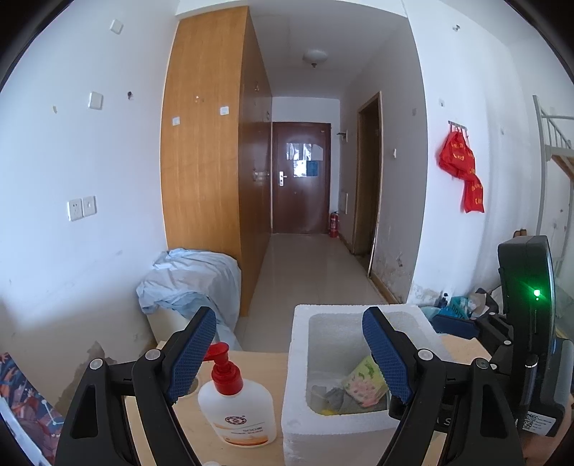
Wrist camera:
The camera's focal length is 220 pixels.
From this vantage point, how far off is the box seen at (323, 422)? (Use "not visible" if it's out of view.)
5.0 in.

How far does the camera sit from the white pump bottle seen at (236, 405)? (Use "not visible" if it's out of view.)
6.5 in.

